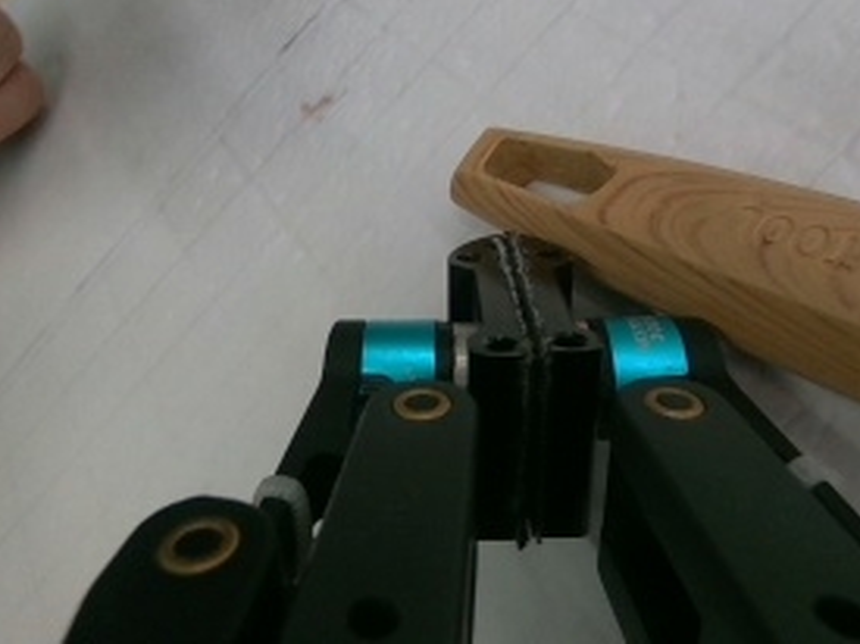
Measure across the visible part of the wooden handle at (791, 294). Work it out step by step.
Real size ≈ 2.2 cm
Opposite edges: (765, 358), (830, 199)
Apparent size = √((830 − 765)² + (358 − 199)²) = 172 px
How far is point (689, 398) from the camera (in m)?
0.068
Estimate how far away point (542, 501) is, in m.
0.077
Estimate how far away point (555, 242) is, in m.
0.096
